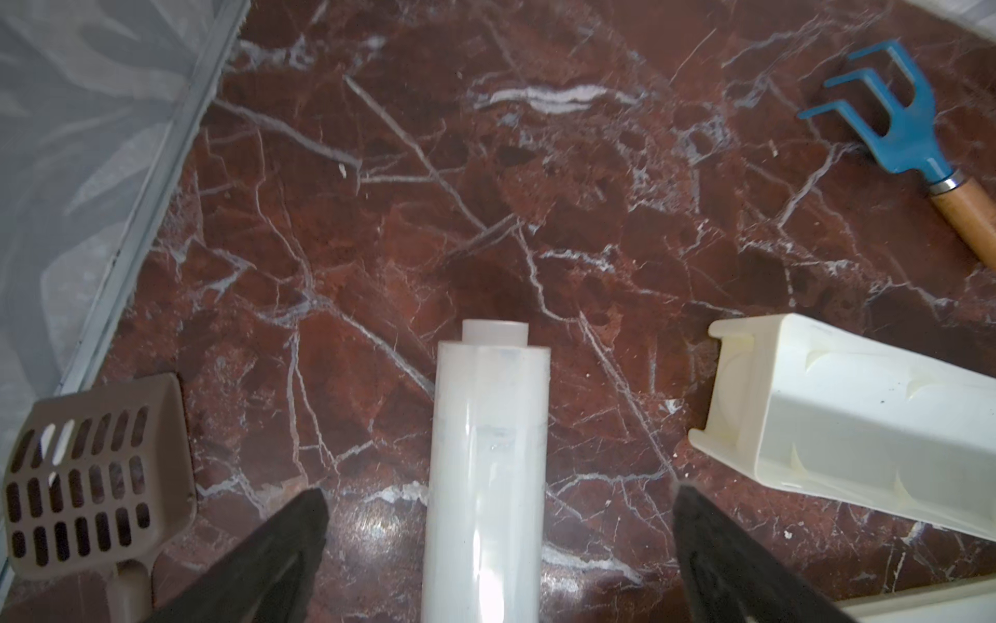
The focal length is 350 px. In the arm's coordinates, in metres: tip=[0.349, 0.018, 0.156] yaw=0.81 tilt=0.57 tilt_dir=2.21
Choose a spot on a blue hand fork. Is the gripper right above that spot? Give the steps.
Blue hand fork: at (908, 148)
Spot straight below the gripper: (478, 429)
Offset right in the picture ≈ 0.318 m
Offset up in the picture ≈ 0.175 m
Picture right, in the arm's axes = (cos(yaw), sin(yaw)) = (cos(0.81), sin(0.81)) = (0.689, 0.724)
Picture up, in the arm's axes = (-sin(yaw), cos(yaw)) = (-0.724, 0.689)
Move = offset right · picture right + offset up · picture up = 0.318 · (0.689, 0.724) + 0.175 · (-0.724, 0.689) = (0.092, 0.351) m
Goal = tip + move = (0.349, 0.018) + (0.092, 0.351) = (0.441, 0.369) m
Distance to move = √(0.092² + 0.351²) = 0.363 m
Lined up (within 0.02 m)? 0.363 ≥ 0.02, so no
